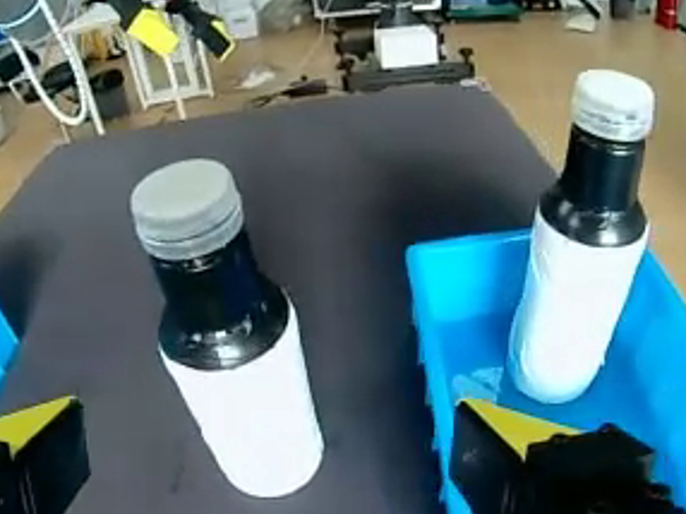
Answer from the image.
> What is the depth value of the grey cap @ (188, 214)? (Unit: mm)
172
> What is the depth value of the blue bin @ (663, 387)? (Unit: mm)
249
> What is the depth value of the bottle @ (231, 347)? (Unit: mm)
199
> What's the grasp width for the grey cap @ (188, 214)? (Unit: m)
0.038
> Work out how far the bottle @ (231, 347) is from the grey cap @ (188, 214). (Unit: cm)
6.0
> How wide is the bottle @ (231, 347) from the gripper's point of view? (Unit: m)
0.060
